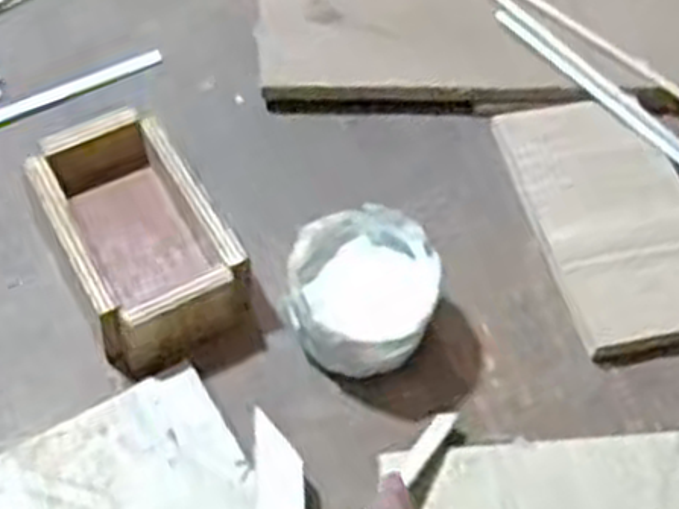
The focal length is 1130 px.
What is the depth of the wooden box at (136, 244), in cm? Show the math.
Edge pixels: (76, 126), (189, 357)
Real span ≈ 16.1 cm
Span in pixels = √((189 − 76)² + (357 − 126)²) = 257 px
Depth = focal length × real span ÷ span in pixels = 1130 × 16.1 ÷ 257 = 70.8 cm
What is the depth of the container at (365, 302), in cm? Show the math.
Edge pixels: (364, 204), (364, 379)
Real span ≈ 10.6 cm
Span in pixels = 379 − 204 = 175 px
Depth = focal length × real span ÷ span in pixels = 1130 × 10.6 ÷ 175 = 68.4 cm
